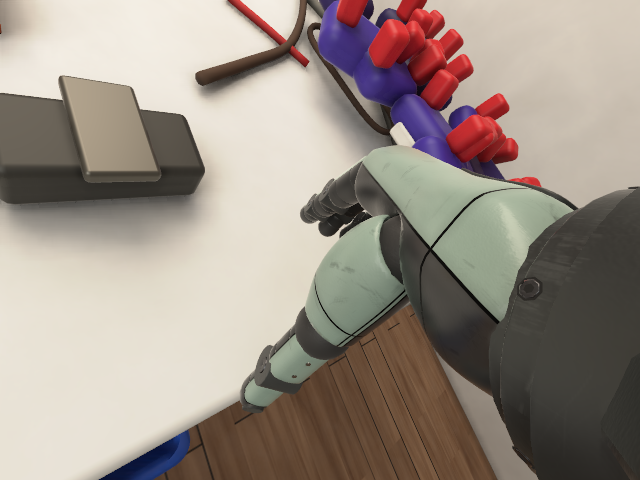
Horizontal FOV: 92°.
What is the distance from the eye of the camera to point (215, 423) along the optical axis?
89.5cm

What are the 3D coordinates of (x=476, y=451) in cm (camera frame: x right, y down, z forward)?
(73.7, 99.6, 145.8)

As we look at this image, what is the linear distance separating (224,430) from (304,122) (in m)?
0.884

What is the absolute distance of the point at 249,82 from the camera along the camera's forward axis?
0.449 meters

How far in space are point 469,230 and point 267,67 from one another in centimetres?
51.9

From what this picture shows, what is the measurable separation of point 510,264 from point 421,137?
0.461 meters

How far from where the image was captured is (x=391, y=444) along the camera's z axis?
1.206 meters

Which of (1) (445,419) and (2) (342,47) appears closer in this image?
(2) (342,47)

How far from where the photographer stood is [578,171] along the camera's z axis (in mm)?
1074

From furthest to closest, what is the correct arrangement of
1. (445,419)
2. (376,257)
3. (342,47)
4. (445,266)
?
(445,419), (342,47), (376,257), (445,266)

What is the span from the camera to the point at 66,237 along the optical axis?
23.8 centimetres

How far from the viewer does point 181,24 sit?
0.418 m

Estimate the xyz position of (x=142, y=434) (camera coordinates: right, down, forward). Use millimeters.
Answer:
(-123, 134, 214)

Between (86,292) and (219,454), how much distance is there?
858 mm

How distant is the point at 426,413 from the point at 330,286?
156.2 cm

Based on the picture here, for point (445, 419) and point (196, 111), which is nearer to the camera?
point (196, 111)

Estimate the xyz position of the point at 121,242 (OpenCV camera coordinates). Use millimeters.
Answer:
(-166, 2, 258)

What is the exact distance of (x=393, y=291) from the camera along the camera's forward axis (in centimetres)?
9.0

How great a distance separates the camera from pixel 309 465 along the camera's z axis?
3.267ft

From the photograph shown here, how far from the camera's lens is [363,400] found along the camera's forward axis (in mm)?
1219

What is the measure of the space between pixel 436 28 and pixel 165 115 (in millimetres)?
656

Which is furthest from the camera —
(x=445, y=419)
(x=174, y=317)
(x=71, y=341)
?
(x=445, y=419)
